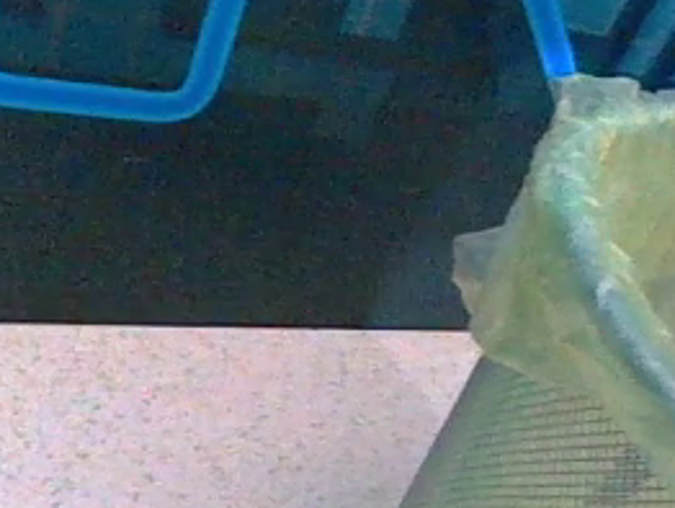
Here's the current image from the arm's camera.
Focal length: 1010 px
[INFO] the spot at pixel 475,184 depth value: 624 mm
[INFO] the spot at pixel 109,241 range from camera: 551 mm
[INFO] the spot at pixel 537,6 depth (from camera): 551 mm
[INFO] the spot at pixel 29,339 z distance from camera: 558 mm
[INFO] the spot at pixel 24,215 depth (from camera): 519 mm
[INFO] far object the spot at pixel 418,215 vs the spot at pixel 117,145: The spot at pixel 418,215
